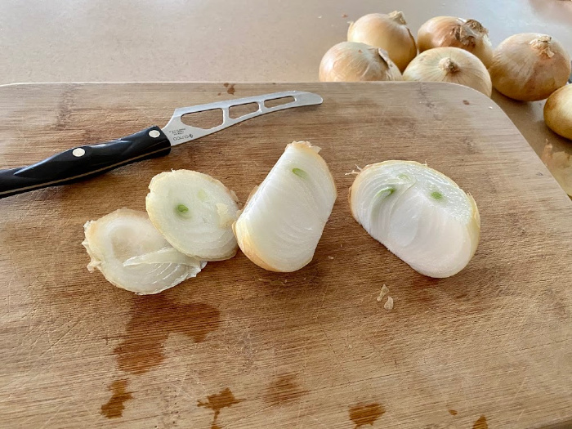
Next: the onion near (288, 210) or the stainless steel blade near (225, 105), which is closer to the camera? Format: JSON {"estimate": "onion"}
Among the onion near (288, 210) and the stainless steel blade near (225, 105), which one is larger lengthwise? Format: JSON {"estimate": "stainless steel blade"}
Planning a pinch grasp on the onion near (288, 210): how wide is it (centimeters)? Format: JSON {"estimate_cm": 5.2}
